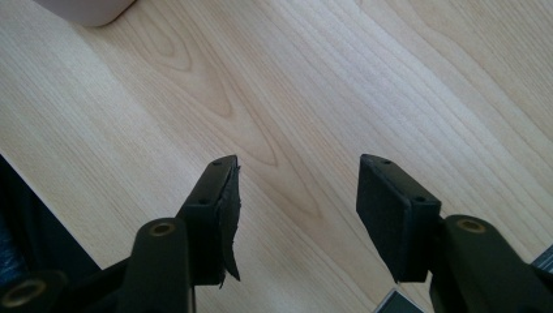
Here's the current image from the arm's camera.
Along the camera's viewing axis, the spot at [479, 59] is 16.6cm out.
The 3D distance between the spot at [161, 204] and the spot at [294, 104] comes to 9.8cm.
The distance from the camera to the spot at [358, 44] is 16.8cm.
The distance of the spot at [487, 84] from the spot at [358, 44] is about 8.0cm.
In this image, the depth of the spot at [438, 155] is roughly 16.6cm.
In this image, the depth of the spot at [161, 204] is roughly 16.8cm.
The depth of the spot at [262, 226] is 16.7cm.
